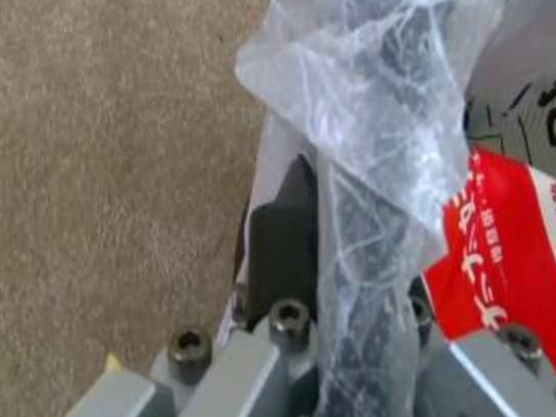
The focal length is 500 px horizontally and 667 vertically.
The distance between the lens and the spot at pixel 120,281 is 357 millimetres.
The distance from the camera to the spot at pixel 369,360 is 96 millimetres.
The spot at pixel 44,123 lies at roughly 363 millimetres from the camera.
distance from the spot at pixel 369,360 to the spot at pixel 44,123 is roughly 335 millimetres
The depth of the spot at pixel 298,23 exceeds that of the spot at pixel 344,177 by 24 millimetres.
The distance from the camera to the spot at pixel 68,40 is 385 millimetres.
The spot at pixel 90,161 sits 368 millimetres from the camera.
